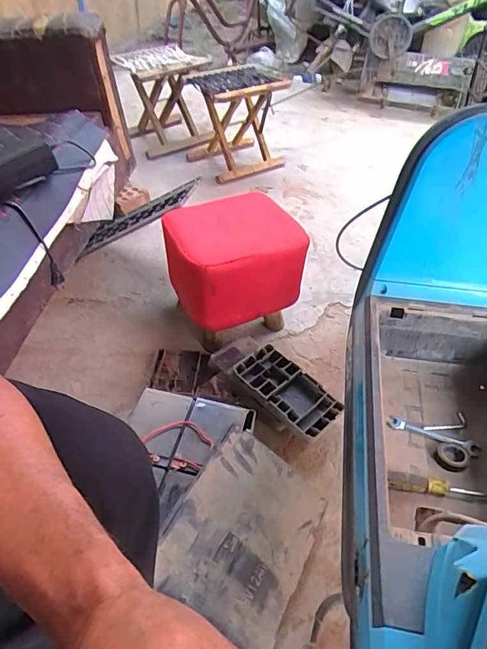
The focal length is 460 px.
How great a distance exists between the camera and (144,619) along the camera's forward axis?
0.611 feet

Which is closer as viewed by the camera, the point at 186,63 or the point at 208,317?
the point at 208,317

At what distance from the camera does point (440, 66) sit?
1982 millimetres

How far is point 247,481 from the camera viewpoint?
73.7 centimetres

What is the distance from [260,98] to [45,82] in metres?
0.714

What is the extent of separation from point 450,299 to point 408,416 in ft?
0.705

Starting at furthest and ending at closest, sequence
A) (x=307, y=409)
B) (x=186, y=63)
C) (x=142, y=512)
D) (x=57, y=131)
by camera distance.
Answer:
(x=186, y=63)
(x=57, y=131)
(x=307, y=409)
(x=142, y=512)

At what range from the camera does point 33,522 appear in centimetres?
25.1

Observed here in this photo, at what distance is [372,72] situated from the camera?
6.992 ft

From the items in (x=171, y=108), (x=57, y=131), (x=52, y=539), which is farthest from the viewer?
(x=171, y=108)

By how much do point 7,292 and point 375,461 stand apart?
2.040 ft

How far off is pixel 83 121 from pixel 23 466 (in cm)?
111.7

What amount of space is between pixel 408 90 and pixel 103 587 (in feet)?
8.007

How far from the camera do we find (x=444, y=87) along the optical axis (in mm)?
2071

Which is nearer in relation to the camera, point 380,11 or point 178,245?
point 178,245

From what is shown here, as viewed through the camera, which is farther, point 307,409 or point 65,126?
point 65,126

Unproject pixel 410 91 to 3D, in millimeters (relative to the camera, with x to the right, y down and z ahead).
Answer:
(790, -1101, 2156)

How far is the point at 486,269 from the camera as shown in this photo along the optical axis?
749 mm

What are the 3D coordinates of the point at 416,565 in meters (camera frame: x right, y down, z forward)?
(0.176, 0.245, 0.465)

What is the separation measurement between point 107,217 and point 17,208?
1.357ft

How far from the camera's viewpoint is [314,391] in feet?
3.127

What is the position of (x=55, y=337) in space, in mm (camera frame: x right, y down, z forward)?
(-449, 31, 1092)

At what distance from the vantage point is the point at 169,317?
1.167 meters
